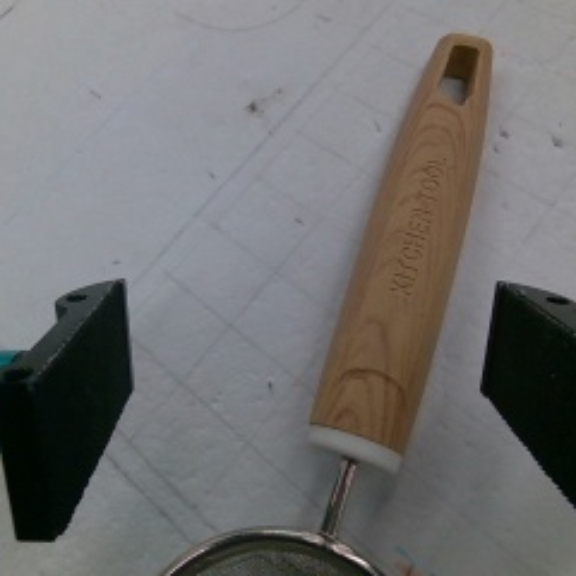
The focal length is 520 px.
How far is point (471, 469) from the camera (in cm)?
11.8
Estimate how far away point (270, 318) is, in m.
0.139
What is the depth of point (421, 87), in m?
0.145
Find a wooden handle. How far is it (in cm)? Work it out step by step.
Pixel: (409, 265)
Opposite edges: (365, 233), (457, 261)
Size in the image = √((457 - 365)² + (261 - 233)²) = 96 px
True size ≈ 2.2 cm
Distance = focal length × true size / size in the image = 520 × 2.2 / 96 = 11.9 cm
